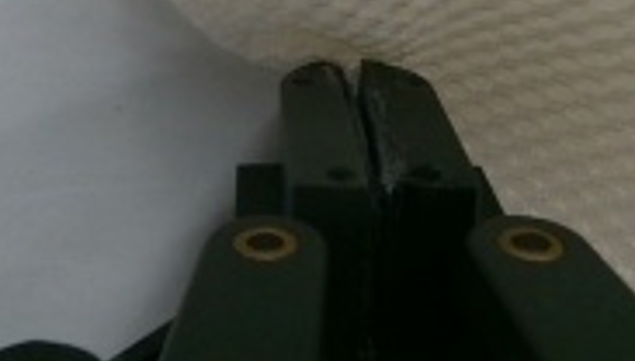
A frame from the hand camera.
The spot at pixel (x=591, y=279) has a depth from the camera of seven centimetres.
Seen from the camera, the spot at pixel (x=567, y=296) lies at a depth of seven centimetres.
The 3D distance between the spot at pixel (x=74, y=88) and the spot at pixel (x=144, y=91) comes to one centimetre.
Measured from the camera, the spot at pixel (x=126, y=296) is eleven centimetres away.
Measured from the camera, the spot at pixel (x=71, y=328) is ten centimetres away.
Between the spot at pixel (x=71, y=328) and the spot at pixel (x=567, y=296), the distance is seven centimetres.
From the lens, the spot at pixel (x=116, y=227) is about eleven centimetres away.
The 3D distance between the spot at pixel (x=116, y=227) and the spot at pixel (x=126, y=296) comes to one centimetre.
